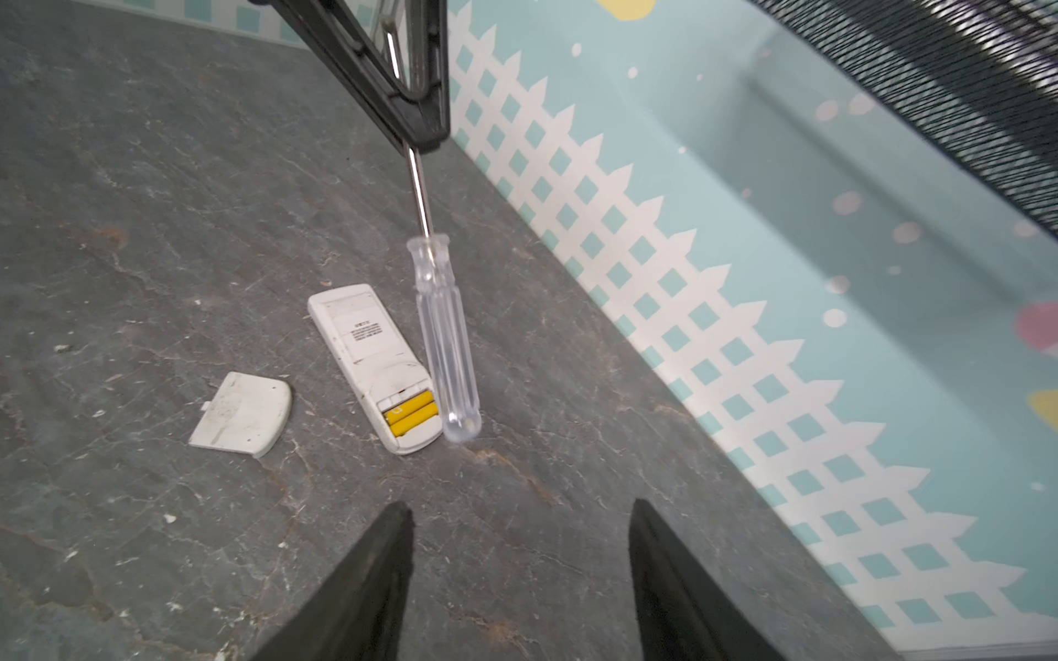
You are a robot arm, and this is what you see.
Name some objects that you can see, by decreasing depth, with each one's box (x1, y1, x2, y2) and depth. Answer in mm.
- white remote control: [308, 284, 442, 454]; 291 mm
- yellow battery: [384, 391, 434, 426]; 283 mm

